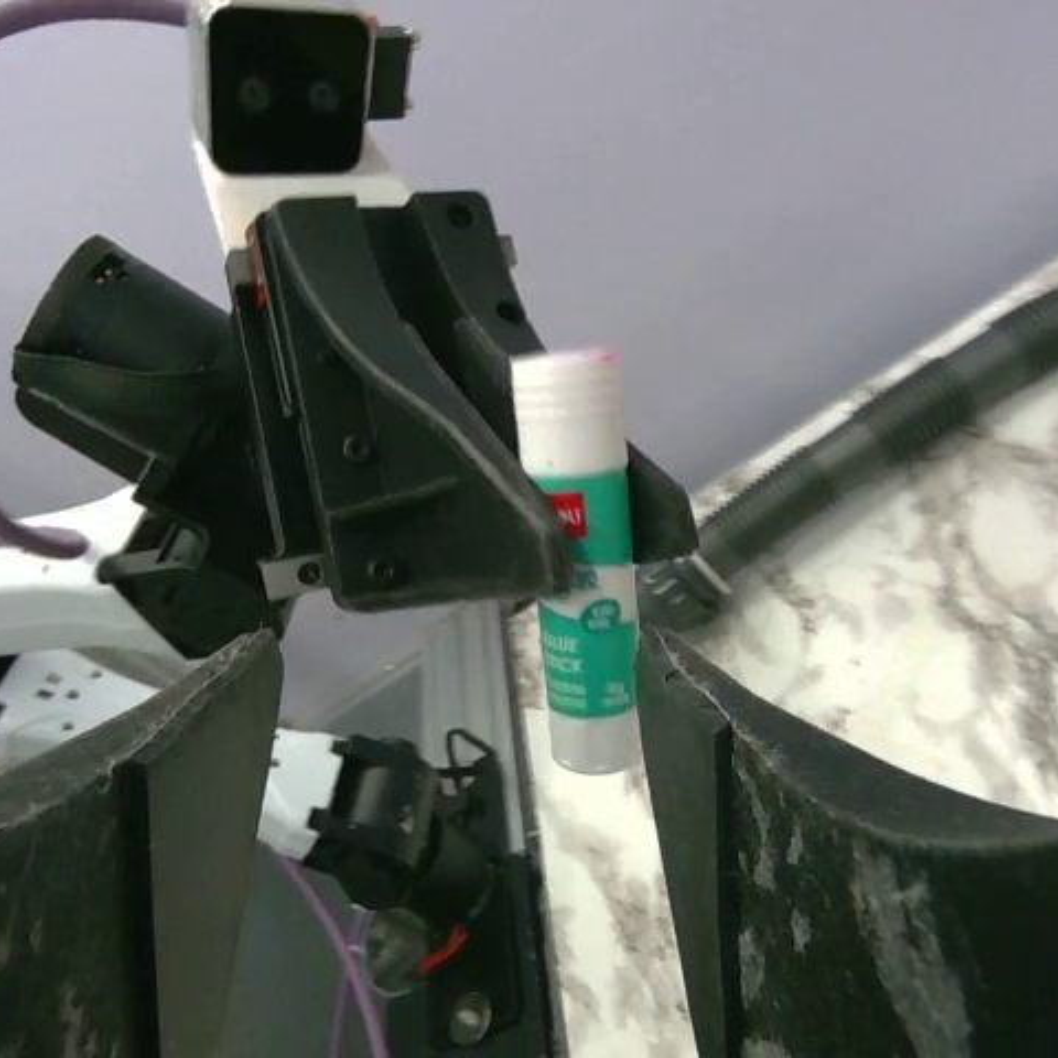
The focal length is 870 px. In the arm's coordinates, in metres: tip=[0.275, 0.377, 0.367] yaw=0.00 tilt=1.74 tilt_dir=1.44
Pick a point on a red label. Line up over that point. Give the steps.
Red label: pixel (567, 505)
Where the gripper would land: (551, 733)
Gap right in the picture ≈ 0.026 m
Gap up in the picture ≈ 0.017 m
Picture right, in the arm's axes = (cos(yaw), sin(yaw)) = (cos(0.00), sin(0.00)) = (1.000, 0.000)
Picture up, in the arm's axes = (-sin(yaw), cos(yaw)) = (0.000, 1.000)
Move = gap right × picture right + gap up × picture up = 0.026 × (1.000, 0.000) + 0.017 × (0.000, 1.000) = (0.026, 0.017) m
Target = tip + move = (0.275, 0.377) + (0.026, 0.017) = (0.301, 0.394) m
Distance to move = √(0.026² + 0.017²) = 0.031 m
Lined up before moving (within 0.02 m)? 0.031 ≥ 0.02, so no
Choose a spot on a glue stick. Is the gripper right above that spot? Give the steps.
Glue stick: pixel (567, 395)
Where the gripper would land: (551, 733)
Gap right in the picture ≈ 0.037 m
Gap up in the picture ≈ 0.025 m
Picture right, in the arm's axes = (cos(yaw), sin(yaw)) = (cos(0.00), sin(0.00)) = (1.000, 0.000)
Picture up, in the arm's axes = (-sin(yaw), cos(yaw)) = (0.000, 1.000)
Move = gap right × picture right + gap up × picture up = 0.037 × (1.000, 0.000) + 0.025 × (0.000, 1.000) = (0.037, 0.025) m
Target = tip + move = (0.275, 0.377) + (0.037, 0.025) = (0.312, 0.402) m
Distance to move = √(0.037² + 0.025²) = 0.045 m
Lined up (within 0.02 m)? 0.045 ≥ 0.02, so no
